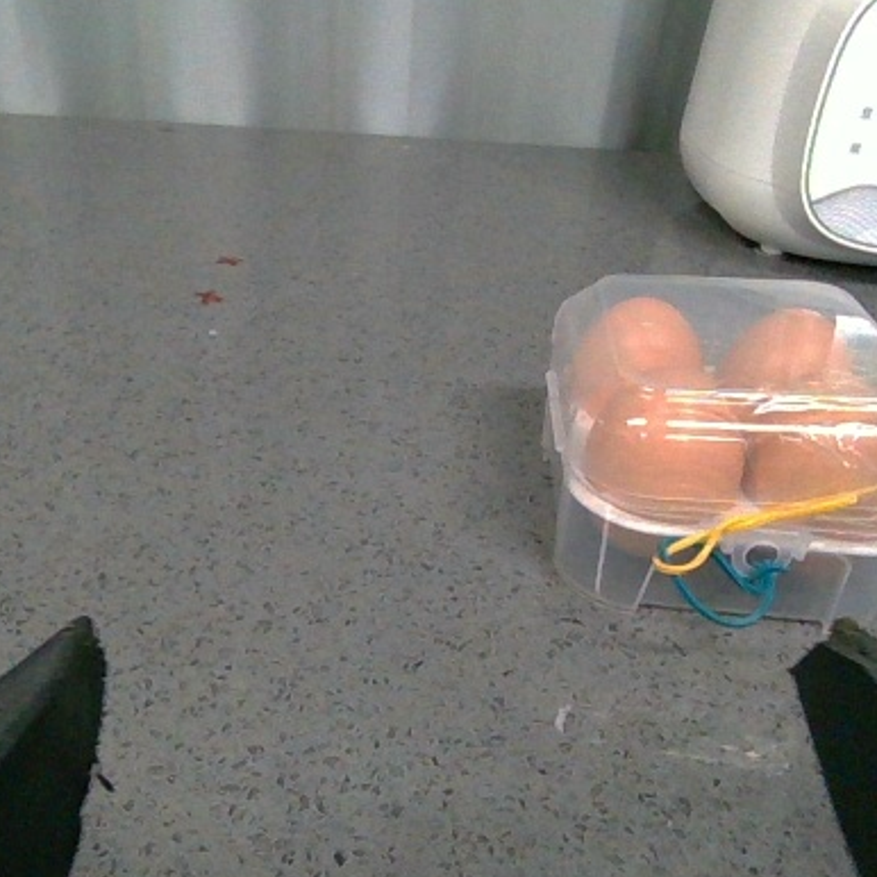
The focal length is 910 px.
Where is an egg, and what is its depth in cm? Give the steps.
Pixel: (641, 339)
Opposite edges: (571, 375), (689, 323)
Span in pixels = sqrt((689 - 571)**2 + (375 - 323)**2) = 129 px
True span ~ 4.1 cm
Depth = focal length * true span / span in pixels = 910 * 4.1 / 129 = 28.9 cm
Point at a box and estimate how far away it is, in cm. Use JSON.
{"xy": [744, 419], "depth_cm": 23.5}
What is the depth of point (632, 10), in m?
0.661
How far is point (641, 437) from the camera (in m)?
0.232
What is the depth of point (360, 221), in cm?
52.9
